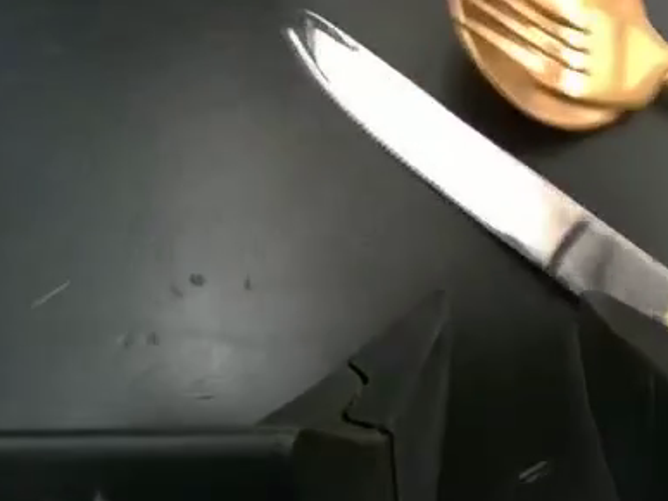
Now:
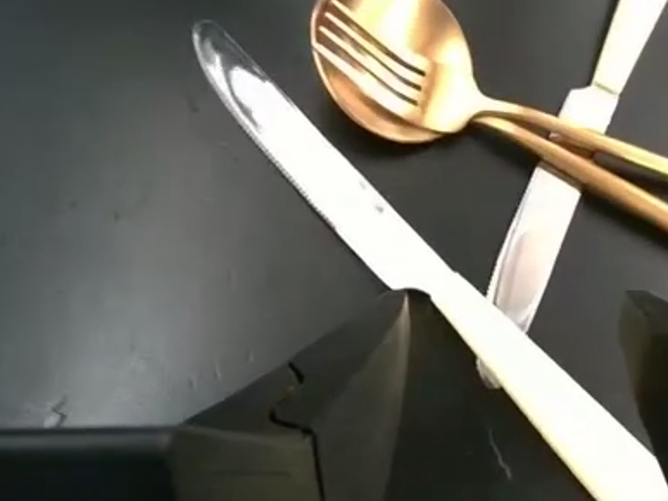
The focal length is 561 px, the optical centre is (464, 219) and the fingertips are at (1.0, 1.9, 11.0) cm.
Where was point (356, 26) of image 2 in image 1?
out of view
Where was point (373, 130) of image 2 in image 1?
[546, 118]
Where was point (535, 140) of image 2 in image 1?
out of view
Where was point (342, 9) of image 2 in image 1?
out of view
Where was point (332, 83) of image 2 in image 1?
[490, 67]
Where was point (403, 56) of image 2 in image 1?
[564, 13]
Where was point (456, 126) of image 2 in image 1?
[643, 93]
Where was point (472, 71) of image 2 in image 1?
[646, 15]
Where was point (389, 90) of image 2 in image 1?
[555, 62]
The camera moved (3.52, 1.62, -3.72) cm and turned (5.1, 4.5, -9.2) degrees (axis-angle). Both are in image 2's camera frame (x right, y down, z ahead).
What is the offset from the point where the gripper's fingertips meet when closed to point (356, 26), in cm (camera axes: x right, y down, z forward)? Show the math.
Same point in image 1: out of view, so can't triangulate
Depth: about 15.5 cm
Right of the camera = (x - centre x) * depth / focal length = (356 - 464) * 15.5 / 561 = -3.0 cm
Down from the camera = (y - centre y) * depth / focal length = (26 - 219) * 15.5 / 561 = -5.3 cm
From the fingertips = (right, down, depth) - fingertips = (-3.0, -5.3, 15.5) - (1.0, 1.9, 11.0) = (-4.0, -7.2, 4.5) cm
Would the fingertips close on that exact spot? no
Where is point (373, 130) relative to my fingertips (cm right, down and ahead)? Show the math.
Same point in image 1: (546, 118)
Lens distortion: small
Corrected for the turn = (546, 118) rotated by (-5.1, -4.5, 9.2) degrees = (512, 180)
Parallax in x = 512 - 373 = 139 px
Pixels from centre = 512 - 464 = 48 px
Depth = (focal length * move right - pixels from centre * move ahead) / parallax = (561 * 3.52 - 48 * (-3.72)) / 139 = (1974.72 - (-178.56)) / 139 = 2153.28 / 139 = 15.5 cm
Right of the camera = (x - centre x) * depth / focal length = (373 - 464) * 15.5 / 561 = -2.5 cm
Down from the camera = (y - centre y) * depth / focal length = (130 - 219) * 15.5 / 561 = -2.5 cm
From the fingertips = (right, down, depth) - fingertips = (-2.5, -2.5, 15.5) - (1.0, 1.9, 11.0) = (-3.5, -4.4, 4.5) cm
Would the fingertips close on that exact spot? no
